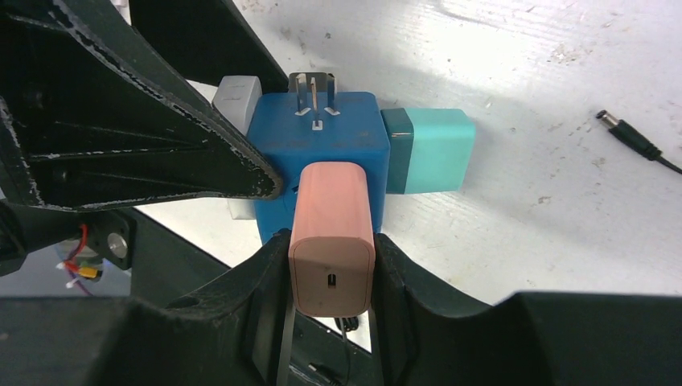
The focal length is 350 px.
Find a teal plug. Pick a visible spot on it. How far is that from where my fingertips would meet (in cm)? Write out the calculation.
Where the fingertips would meet: pixel (331, 235), depth: about 14.9 cm
Teal plug: pixel (432, 133), depth: about 16.2 cm
Forward = object depth - fingertip depth = 16.2 - 14.9 = 1.3 cm
Right of the fingertips: about 4.7 cm
Down from the fingertips: about -4.6 cm
Straight-line distance = sqrt(forward^2 + right^2 + down^2) = sqrt(1.3^2 + 4.7^2 + (-4.6)^2) = 6.7 cm
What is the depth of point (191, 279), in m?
0.36
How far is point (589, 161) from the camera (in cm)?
19.3
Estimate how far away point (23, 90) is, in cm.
8.9
